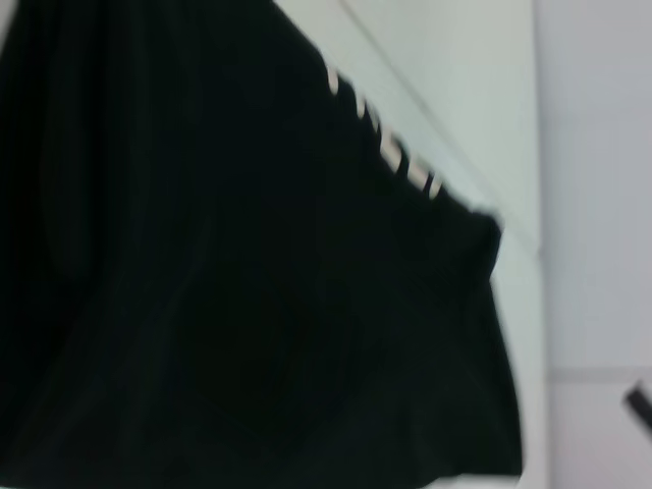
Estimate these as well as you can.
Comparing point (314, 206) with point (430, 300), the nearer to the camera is point (314, 206).
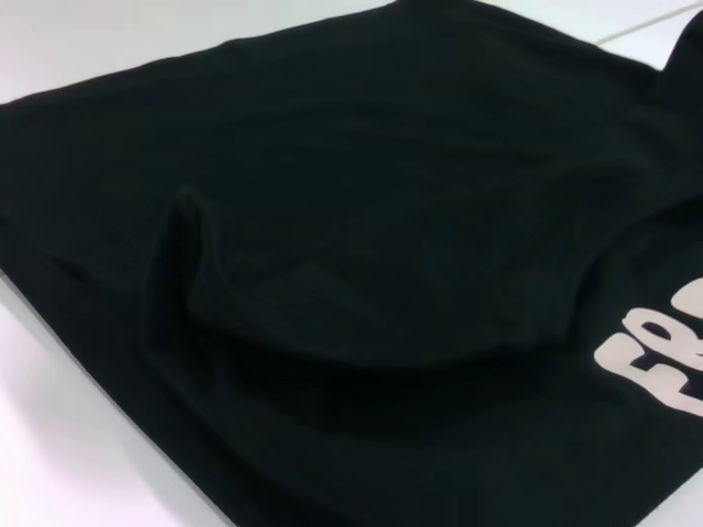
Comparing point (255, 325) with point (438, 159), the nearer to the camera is point (255, 325).
